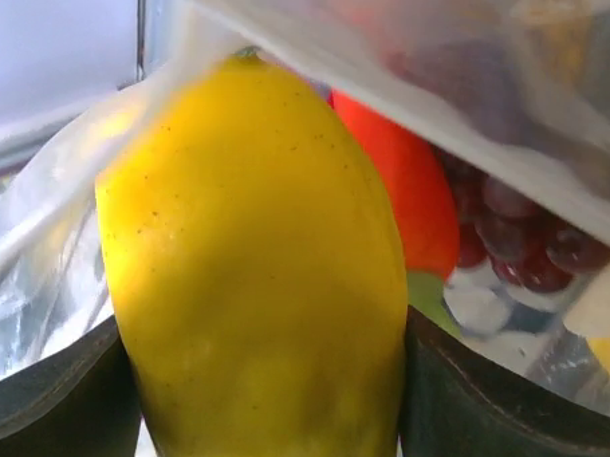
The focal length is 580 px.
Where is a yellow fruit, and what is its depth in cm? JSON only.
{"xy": [255, 253], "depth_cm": 10.1}
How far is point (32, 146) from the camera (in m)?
0.64
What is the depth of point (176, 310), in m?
0.10
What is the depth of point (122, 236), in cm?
10.4
